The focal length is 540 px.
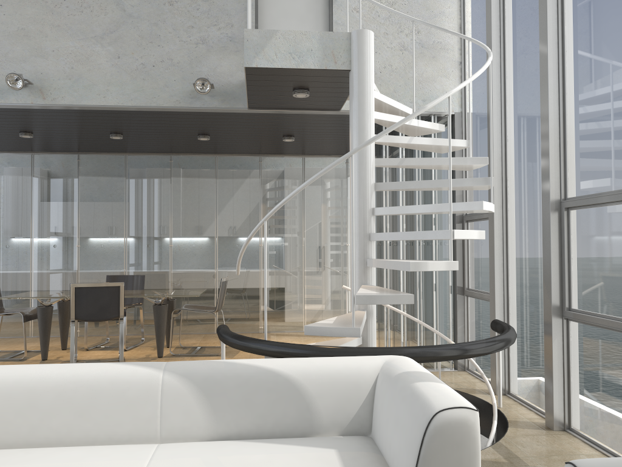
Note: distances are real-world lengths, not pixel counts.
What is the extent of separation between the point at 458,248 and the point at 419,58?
6.66ft

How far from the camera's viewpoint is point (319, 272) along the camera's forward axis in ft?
27.1

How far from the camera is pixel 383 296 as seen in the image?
3290 millimetres

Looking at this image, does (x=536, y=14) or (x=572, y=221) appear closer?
(x=572, y=221)

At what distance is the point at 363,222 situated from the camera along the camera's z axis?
4.20 metres

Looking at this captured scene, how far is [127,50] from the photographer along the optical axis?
17.5 ft

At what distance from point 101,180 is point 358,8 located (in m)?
4.58

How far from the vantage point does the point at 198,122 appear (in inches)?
238

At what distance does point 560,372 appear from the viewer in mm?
3783

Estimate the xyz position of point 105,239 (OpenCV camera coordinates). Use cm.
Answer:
(-304, 9, 796)

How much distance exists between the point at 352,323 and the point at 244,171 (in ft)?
17.2

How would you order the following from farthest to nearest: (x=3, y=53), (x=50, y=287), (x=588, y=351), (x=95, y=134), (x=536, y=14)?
(x=50, y=287) > (x=95, y=134) > (x=3, y=53) > (x=536, y=14) > (x=588, y=351)

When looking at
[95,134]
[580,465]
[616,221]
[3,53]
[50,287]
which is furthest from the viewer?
[50,287]

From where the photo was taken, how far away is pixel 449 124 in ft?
11.3

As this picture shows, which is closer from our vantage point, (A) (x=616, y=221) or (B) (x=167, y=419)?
(B) (x=167, y=419)

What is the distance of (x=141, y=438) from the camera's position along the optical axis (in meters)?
2.55

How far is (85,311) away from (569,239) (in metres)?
4.75

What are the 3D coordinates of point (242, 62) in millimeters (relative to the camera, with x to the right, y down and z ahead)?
(-692, -1731, 5452)

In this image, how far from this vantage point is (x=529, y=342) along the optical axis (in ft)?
14.2

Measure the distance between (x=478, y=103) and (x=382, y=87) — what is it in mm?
977

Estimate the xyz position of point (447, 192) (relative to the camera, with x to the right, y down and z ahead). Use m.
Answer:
(1.44, -0.43, 5.70)

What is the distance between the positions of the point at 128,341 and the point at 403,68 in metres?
5.10

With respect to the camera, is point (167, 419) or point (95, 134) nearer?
point (167, 419)
